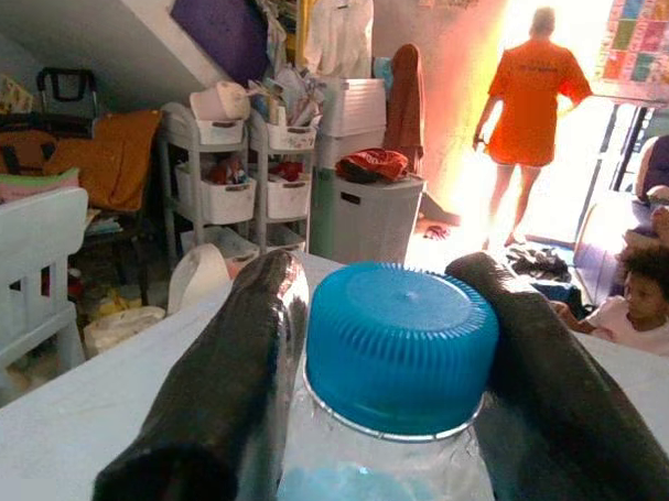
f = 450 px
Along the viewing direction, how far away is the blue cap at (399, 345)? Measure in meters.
0.063 meters

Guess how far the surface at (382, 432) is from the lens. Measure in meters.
0.068 meters

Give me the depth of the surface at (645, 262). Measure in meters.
1.056 meters

